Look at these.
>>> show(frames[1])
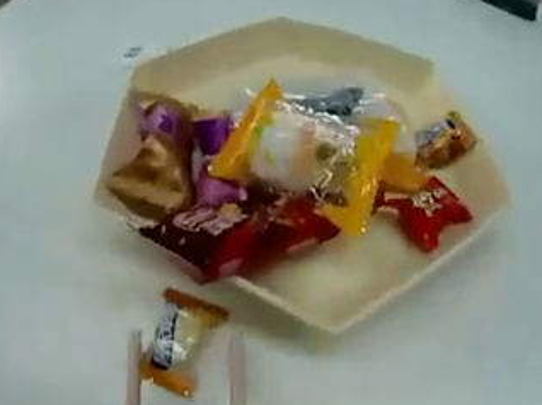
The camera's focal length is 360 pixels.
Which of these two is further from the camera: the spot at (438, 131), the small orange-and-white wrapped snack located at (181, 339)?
The spot at (438, 131).

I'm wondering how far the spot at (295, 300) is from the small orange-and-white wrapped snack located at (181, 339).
About 4.9 centimetres.

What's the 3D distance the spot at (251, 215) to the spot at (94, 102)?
About 18.9 centimetres.

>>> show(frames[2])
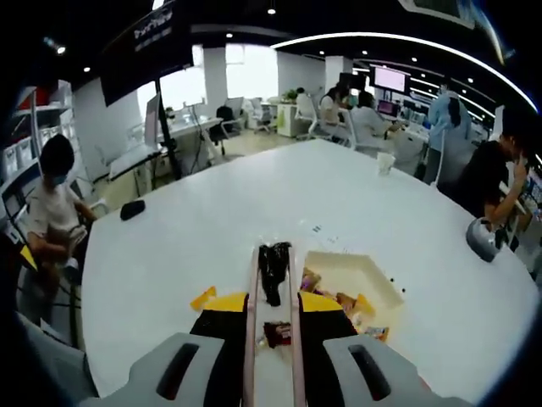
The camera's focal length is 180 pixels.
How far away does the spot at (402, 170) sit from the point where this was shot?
About 190.6 centimetres.

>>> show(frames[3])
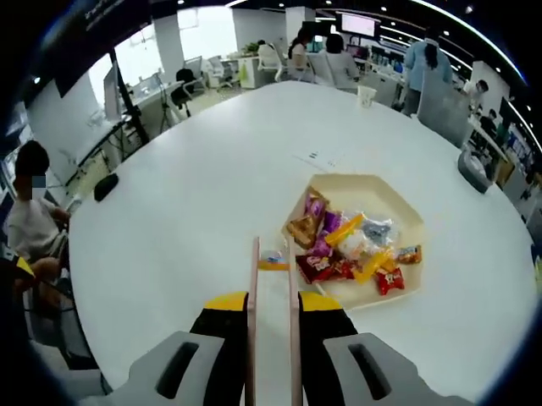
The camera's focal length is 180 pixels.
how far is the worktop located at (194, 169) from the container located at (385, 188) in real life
About 36.3 centimetres.

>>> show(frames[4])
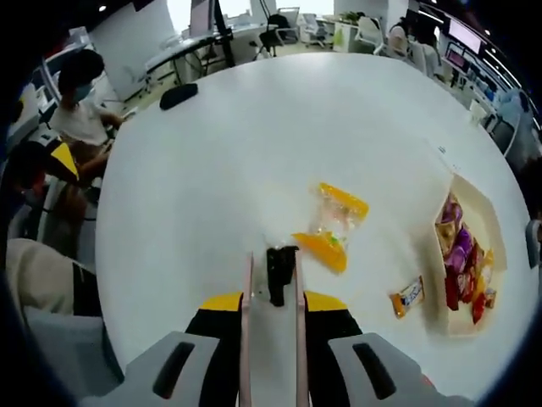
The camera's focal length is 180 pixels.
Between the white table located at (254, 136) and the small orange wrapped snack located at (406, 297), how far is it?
About 25.6 centimetres.

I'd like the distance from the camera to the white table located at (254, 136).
About 22.5 centimetres.

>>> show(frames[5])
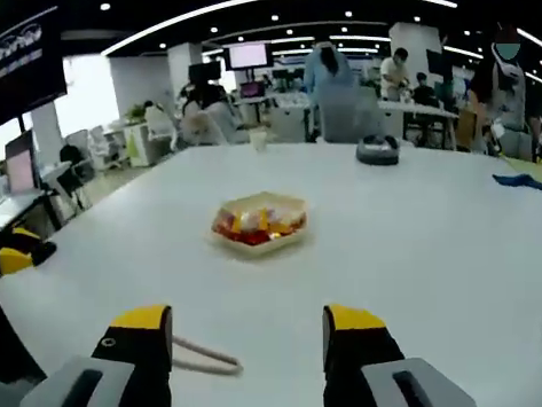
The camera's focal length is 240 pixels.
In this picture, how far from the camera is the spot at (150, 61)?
About 511.7 centimetres.

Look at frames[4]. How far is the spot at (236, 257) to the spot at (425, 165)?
About 27.8 centimetres.

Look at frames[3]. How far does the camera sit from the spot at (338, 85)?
About 136.2 centimetres.

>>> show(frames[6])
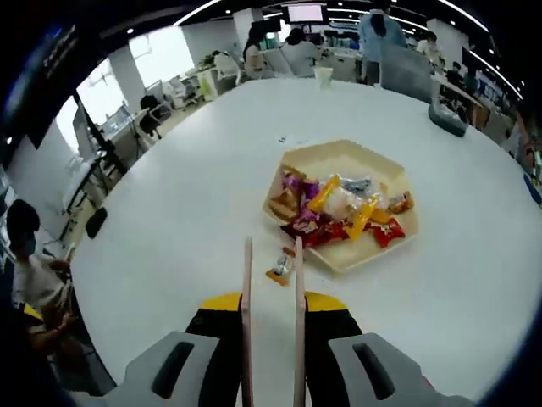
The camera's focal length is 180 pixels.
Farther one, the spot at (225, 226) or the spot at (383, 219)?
The spot at (225, 226).

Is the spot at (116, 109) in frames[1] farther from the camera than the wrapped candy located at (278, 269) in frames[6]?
Yes.

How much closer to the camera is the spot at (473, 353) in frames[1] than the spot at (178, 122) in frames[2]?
188.1 centimetres.

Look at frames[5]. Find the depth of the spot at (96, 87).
About 384.0 centimetres.

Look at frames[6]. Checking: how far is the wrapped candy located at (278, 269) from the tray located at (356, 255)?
About 8.9 centimetres.

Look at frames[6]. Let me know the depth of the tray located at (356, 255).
About 18.6 centimetres.

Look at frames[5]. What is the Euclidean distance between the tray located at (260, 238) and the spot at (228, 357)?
About 23.8 centimetres.

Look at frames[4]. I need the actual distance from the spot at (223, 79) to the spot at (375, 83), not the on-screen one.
About 36.9 centimetres.

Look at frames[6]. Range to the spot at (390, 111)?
About 39.9 centimetres.

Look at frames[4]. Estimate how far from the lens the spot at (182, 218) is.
About 18.0 centimetres.

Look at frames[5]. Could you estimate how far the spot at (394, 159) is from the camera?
About 79.6 centimetres.

